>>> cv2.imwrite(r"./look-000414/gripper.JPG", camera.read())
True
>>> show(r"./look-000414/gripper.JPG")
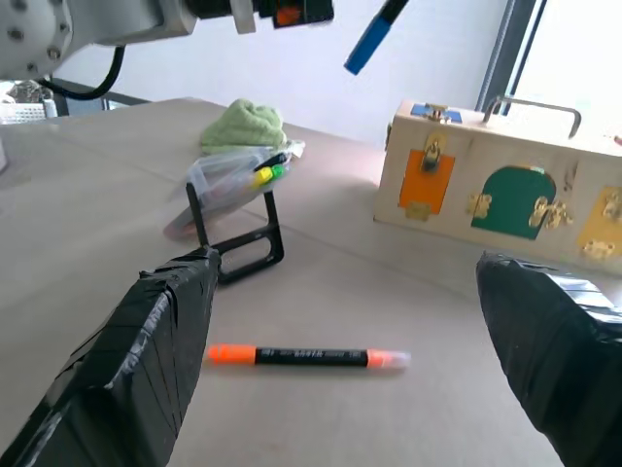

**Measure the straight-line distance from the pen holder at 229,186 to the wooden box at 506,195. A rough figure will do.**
293 millimetres

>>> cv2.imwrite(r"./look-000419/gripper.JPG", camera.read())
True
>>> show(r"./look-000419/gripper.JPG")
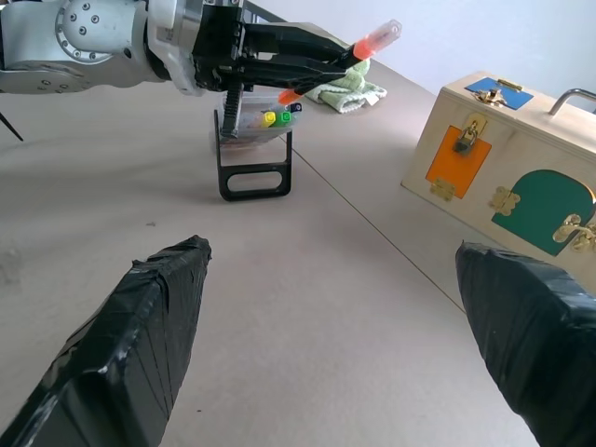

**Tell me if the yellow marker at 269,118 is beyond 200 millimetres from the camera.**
yes

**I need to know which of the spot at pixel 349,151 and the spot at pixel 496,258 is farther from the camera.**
the spot at pixel 349,151

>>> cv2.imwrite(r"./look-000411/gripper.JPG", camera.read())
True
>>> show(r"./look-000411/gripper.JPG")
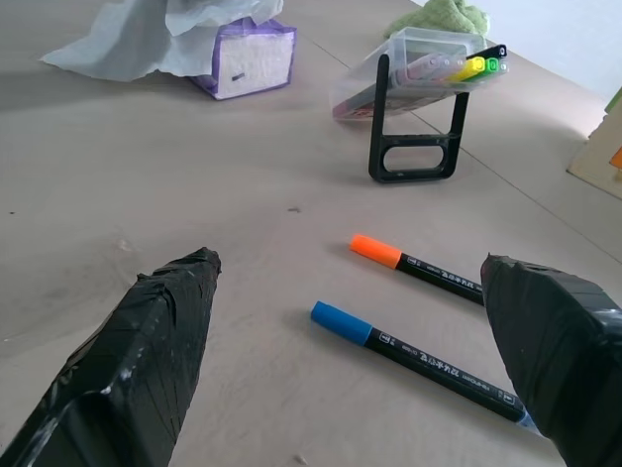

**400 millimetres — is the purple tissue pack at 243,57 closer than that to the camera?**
yes

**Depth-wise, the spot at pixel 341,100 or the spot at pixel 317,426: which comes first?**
the spot at pixel 317,426

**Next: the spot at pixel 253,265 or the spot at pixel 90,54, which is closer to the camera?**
the spot at pixel 253,265

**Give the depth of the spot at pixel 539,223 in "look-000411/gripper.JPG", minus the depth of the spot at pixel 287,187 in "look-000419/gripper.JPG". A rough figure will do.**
-89 millimetres

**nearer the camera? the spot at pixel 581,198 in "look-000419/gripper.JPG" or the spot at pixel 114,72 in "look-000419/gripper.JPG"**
the spot at pixel 114,72 in "look-000419/gripper.JPG"

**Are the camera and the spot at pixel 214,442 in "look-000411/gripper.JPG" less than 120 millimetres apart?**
no

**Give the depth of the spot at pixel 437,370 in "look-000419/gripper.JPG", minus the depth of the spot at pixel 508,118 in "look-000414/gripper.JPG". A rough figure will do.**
-152 millimetres

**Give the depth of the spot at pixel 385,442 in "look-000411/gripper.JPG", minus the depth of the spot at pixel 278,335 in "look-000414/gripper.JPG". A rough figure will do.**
-120 millimetres

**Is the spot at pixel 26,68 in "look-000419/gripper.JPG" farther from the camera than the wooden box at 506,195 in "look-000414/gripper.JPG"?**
no

